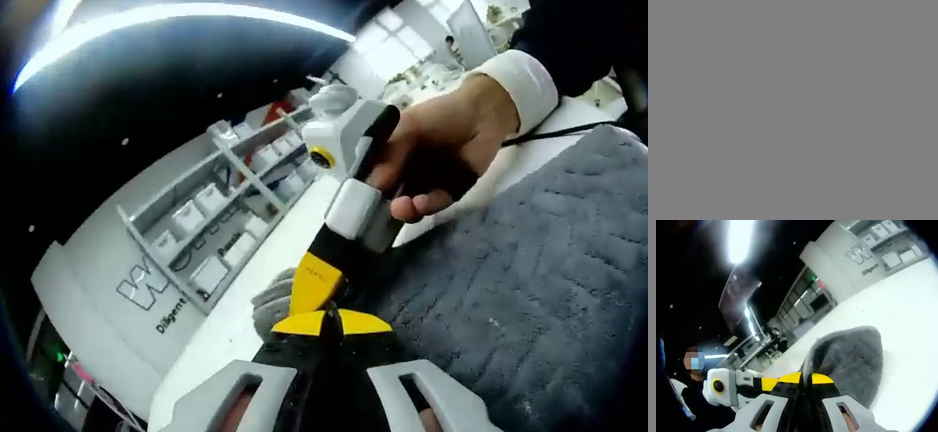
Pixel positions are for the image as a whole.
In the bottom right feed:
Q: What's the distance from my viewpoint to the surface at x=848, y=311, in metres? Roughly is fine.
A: Looks like 0.45 metres.
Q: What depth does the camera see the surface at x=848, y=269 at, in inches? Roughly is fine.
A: I'd estimate 71 inches.
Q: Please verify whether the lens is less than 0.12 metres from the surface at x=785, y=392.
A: Yep
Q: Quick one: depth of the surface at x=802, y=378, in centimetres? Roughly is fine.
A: About 10 centimetres from the camera.
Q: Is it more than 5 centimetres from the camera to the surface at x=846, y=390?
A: Yep
